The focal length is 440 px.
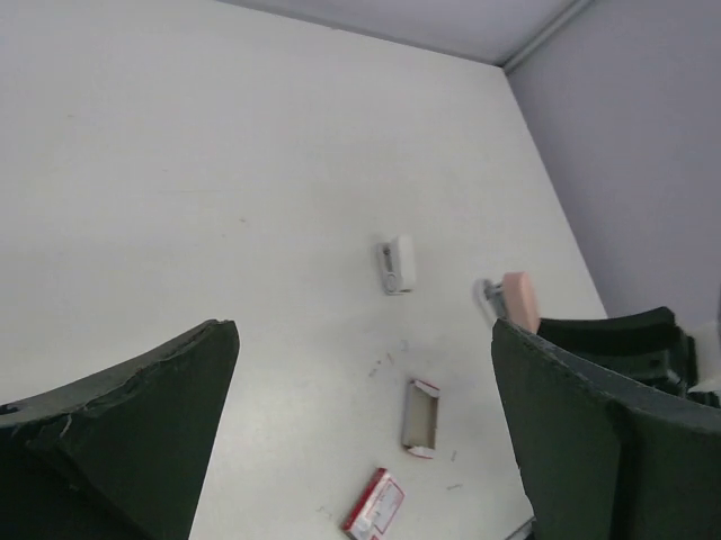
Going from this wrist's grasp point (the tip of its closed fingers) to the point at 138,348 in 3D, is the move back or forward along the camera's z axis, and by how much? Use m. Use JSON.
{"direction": "forward", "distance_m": 0.212}

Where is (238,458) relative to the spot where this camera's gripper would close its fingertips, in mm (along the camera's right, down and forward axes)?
(-105, 139, 226)

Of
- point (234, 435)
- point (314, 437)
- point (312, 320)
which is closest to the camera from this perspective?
point (234, 435)

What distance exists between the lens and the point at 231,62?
0.510m

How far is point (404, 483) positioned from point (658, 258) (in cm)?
58.1

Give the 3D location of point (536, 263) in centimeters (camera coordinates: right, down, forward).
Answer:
(28.2, -1.7, 70.6)

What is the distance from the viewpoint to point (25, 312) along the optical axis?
329 mm

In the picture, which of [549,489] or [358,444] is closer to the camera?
[549,489]

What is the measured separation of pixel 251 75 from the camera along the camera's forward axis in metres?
0.520

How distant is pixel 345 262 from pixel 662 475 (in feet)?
1.465

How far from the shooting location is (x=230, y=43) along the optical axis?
20.43 inches

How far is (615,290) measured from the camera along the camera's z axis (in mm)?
778

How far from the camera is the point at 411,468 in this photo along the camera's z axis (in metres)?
0.462

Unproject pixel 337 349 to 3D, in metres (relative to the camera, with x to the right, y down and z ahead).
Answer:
(-0.025, 0.078, 0.461)

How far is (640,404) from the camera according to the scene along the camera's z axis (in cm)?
7.6

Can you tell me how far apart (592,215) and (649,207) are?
0.307 ft

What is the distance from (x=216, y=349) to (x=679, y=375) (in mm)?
305

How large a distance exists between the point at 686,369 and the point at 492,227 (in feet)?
1.300

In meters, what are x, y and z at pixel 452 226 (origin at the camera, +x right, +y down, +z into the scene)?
(0.129, -0.067, 0.625)

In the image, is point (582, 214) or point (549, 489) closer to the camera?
point (549, 489)

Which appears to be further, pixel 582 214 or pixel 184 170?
pixel 582 214

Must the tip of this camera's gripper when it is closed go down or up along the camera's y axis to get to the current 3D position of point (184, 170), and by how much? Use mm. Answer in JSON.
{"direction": "up", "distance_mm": 121}

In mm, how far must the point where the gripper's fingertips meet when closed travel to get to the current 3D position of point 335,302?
331

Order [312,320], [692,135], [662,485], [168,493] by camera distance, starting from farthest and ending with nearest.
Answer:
[692,135]
[312,320]
[168,493]
[662,485]

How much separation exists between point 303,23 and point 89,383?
0.628 m

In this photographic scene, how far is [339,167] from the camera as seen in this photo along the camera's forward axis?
0.547 m

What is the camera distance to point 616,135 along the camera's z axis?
2.471 ft
